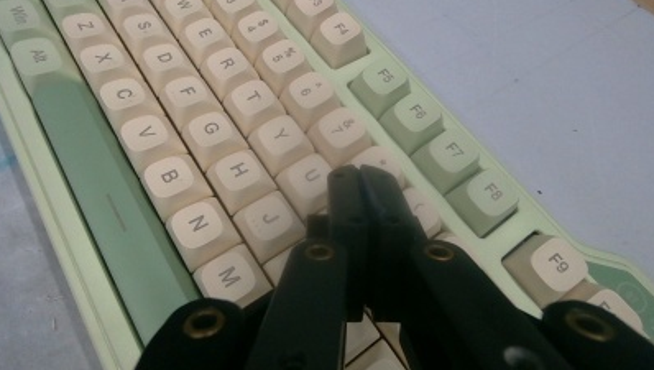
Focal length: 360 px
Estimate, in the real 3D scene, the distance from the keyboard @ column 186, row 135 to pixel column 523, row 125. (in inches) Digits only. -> 6.5
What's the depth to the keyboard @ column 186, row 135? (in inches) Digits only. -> 4.8
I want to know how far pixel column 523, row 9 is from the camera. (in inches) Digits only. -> 9.3
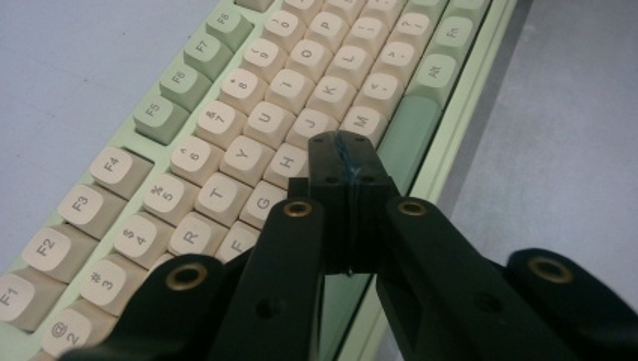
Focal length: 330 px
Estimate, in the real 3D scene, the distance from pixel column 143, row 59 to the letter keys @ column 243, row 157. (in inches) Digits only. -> 5.2
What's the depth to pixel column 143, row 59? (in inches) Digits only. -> 8.3
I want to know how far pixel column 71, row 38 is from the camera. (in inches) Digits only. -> 9.0
